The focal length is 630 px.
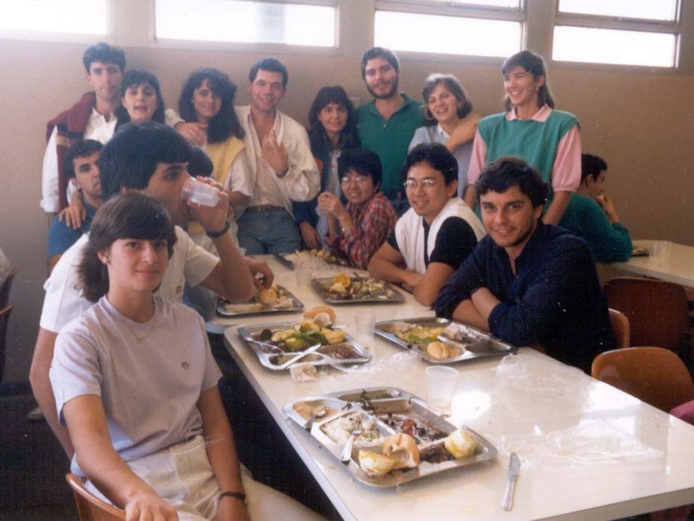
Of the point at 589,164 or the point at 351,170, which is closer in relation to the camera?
the point at 351,170

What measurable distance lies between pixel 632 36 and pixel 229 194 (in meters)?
3.59

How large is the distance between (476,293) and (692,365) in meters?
2.23

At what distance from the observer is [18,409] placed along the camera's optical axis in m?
3.47

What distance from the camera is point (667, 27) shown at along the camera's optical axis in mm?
5014

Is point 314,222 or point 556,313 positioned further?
point 314,222

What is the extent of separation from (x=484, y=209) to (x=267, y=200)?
66.4 inches

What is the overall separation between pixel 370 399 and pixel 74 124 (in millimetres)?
2698

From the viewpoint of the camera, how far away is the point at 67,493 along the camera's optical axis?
8.47 feet

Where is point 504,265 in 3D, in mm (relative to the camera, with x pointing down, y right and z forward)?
(17, 545, 2172)

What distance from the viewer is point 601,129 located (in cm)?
488

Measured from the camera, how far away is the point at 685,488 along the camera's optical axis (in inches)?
44.4

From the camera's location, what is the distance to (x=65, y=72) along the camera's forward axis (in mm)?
3660

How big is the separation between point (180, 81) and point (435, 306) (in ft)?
8.09

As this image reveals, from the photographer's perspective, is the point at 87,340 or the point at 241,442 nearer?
the point at 87,340

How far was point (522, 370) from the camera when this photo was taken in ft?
5.57

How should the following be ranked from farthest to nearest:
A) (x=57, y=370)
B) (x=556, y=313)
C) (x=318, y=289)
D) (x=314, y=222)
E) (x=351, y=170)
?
(x=314, y=222) → (x=351, y=170) → (x=318, y=289) → (x=556, y=313) → (x=57, y=370)

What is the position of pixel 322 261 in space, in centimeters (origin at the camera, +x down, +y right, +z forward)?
(1, -12, 309)

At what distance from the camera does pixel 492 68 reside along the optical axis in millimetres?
4543

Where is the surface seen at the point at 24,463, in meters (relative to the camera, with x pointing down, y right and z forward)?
(0.91, -1.44, 2.82)

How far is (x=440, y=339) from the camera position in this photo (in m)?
1.90

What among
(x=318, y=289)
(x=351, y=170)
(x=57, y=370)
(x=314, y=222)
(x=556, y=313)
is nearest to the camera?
(x=57, y=370)

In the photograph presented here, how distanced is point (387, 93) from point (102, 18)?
68.8 inches
